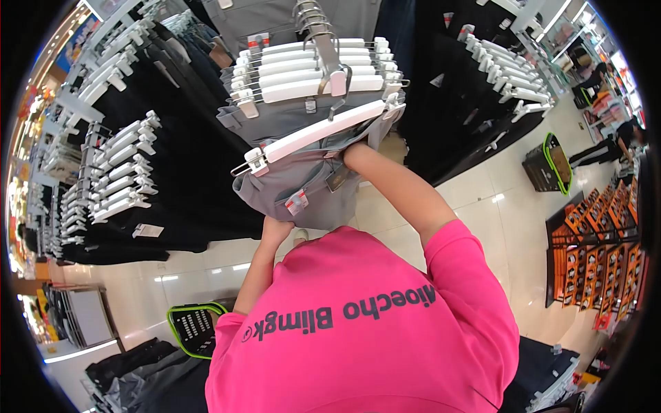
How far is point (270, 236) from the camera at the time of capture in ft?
1.447

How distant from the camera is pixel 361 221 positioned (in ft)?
4.554

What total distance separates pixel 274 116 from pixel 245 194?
0.525 ft

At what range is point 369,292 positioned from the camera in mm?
228

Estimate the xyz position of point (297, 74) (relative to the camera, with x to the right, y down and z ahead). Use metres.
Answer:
(-0.056, -0.205, 0.292)

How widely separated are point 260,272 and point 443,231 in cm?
34.5

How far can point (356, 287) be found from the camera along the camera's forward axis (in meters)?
0.238

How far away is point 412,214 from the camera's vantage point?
33.0 centimetres

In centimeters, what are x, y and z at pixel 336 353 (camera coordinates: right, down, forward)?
(0.4, 14.7, 17.0)

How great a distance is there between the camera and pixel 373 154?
0.395 m

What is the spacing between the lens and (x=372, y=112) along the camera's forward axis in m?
0.306

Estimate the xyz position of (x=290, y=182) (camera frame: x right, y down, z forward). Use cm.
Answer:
(-7.6, -3.7, 38.0)

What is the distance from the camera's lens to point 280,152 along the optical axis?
0.270 metres

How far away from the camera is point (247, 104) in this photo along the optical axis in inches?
11.73
